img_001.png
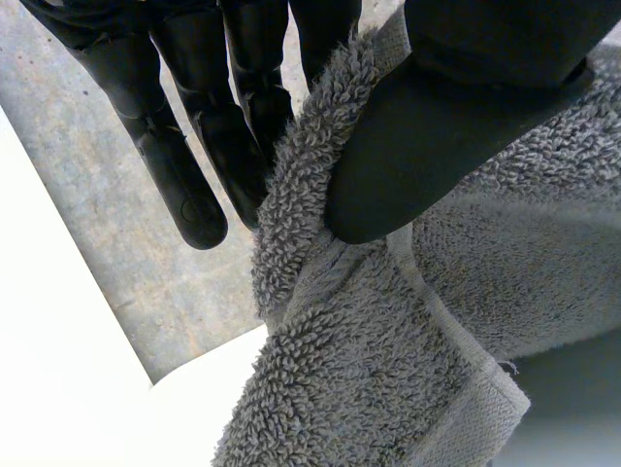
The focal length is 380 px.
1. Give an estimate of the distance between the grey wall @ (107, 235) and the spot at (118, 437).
0.312 m
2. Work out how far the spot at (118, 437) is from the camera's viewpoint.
0.475 m
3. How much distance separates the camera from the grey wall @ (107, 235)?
0.626 m
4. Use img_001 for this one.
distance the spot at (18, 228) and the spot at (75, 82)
0.261 m
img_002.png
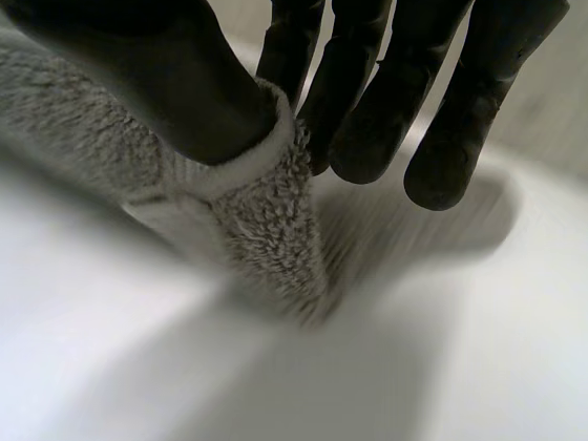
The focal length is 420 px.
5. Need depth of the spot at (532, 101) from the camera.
0.537 m
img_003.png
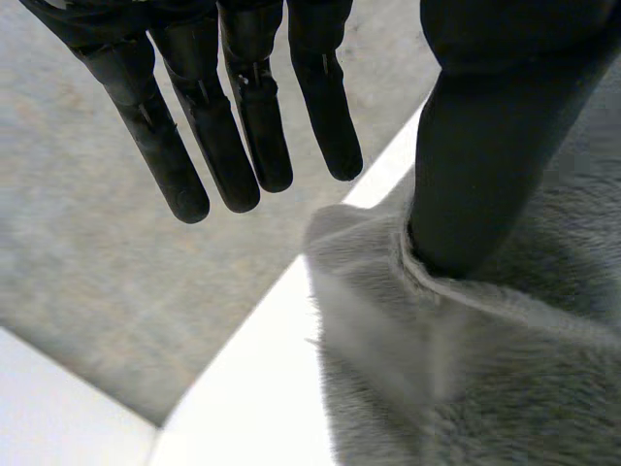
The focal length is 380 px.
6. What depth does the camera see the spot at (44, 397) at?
0.488 m
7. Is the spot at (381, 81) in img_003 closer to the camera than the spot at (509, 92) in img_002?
No
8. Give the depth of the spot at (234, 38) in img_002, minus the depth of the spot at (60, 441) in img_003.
0.323 m
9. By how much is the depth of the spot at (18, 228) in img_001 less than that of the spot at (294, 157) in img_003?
0.129 m
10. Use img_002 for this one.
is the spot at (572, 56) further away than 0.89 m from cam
No
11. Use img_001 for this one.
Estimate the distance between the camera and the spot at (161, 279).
0.641 m
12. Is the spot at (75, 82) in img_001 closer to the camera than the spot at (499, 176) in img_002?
No
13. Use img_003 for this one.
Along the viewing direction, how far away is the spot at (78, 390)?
0.546 m
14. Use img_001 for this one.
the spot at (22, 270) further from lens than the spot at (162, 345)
No
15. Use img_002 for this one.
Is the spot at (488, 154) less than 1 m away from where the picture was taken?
Yes
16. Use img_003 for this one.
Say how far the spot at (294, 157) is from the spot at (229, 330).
0.303 m
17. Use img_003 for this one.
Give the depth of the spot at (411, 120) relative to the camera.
0.652 m
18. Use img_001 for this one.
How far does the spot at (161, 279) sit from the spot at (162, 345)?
0.113 m
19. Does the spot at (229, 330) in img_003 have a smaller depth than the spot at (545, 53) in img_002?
No
